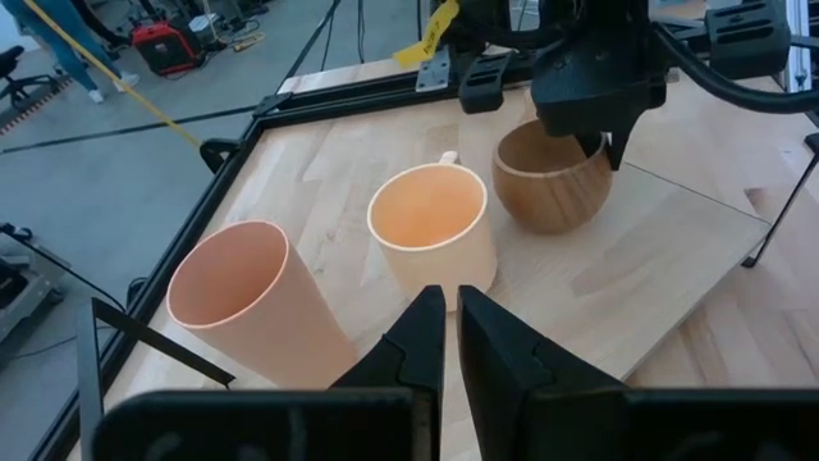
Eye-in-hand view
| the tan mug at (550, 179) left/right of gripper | right |
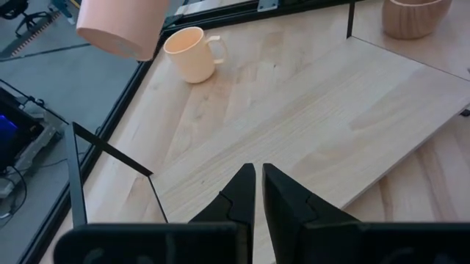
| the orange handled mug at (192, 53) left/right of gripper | left |
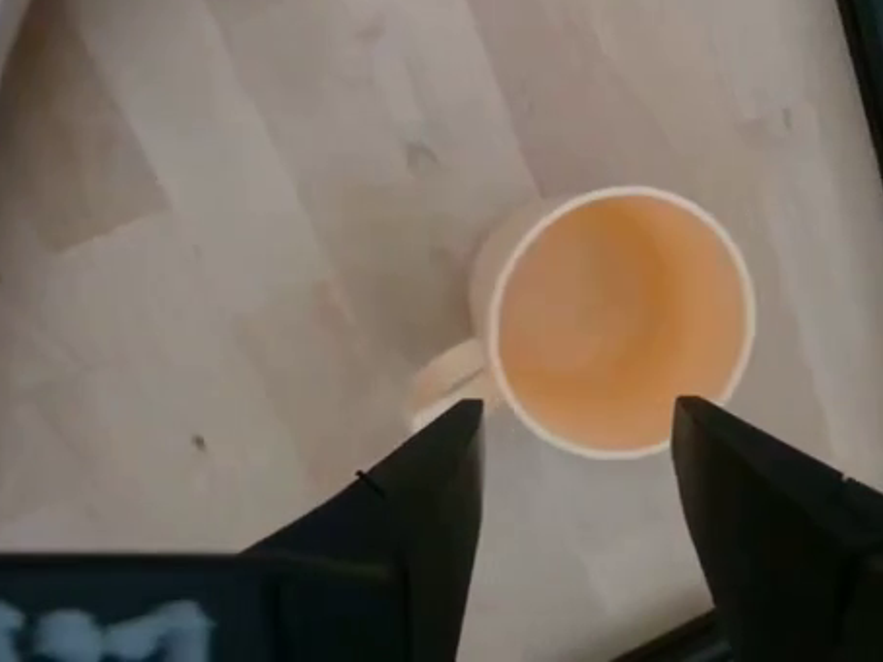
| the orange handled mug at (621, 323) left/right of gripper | right |
